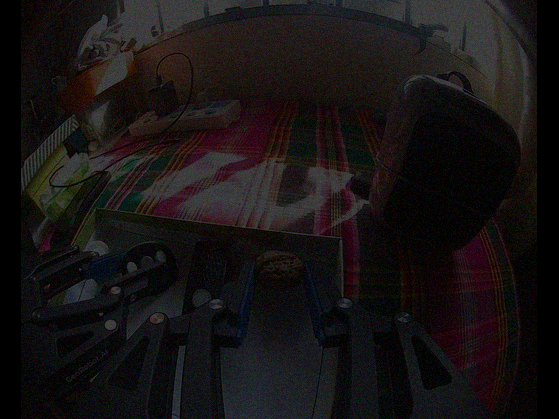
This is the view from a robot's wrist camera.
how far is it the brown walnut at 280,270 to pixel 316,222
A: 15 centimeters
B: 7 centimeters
B
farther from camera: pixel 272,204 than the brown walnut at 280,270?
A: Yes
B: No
A
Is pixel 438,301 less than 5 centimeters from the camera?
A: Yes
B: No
B
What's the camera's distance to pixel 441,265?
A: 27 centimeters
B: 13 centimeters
B
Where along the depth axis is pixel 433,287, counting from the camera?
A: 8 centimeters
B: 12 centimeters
B
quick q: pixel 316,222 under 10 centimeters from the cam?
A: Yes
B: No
B
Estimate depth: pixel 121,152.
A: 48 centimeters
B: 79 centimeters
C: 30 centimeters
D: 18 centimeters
C
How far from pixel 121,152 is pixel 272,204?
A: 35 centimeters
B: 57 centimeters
A
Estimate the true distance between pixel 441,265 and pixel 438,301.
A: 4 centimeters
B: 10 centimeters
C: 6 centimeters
A
